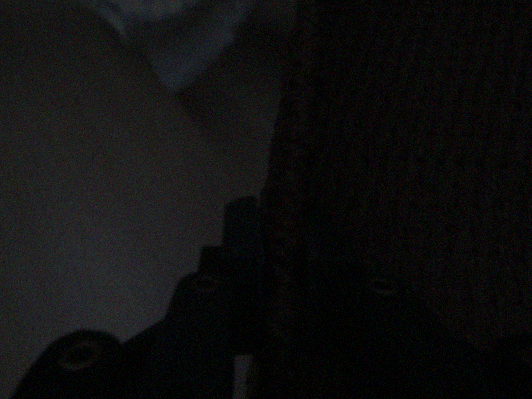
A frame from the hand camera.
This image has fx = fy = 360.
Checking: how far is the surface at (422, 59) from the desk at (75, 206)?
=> 221 mm
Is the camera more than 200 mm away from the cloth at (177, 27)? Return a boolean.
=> false
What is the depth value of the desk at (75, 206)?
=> 209 mm
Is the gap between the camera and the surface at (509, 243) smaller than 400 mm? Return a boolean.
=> true
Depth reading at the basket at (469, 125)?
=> 199 mm
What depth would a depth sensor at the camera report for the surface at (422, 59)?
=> 213 mm
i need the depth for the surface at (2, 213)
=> 206 mm
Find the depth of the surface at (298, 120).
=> 97 mm
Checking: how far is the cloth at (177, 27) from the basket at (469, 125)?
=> 157 mm
